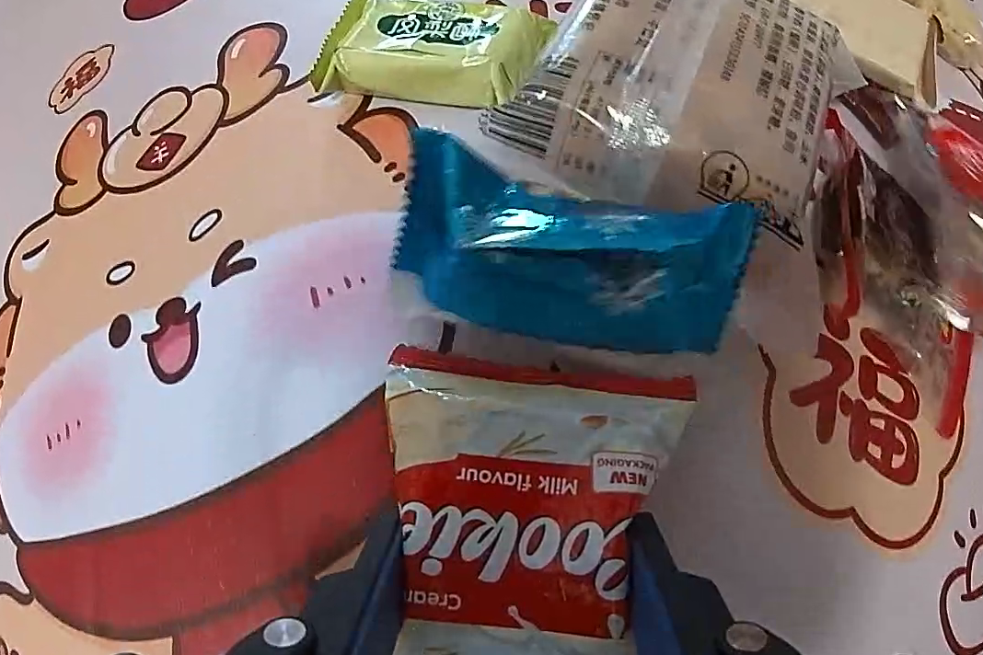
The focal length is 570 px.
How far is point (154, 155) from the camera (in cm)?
14.6
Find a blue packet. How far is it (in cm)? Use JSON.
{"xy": [503, 254], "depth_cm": 10.3}
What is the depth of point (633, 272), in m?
0.10
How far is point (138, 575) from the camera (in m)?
0.12
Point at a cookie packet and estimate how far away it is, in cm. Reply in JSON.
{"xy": [426, 51], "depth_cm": 13.8}
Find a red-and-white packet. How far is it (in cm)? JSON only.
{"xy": [523, 475], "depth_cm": 10.6}
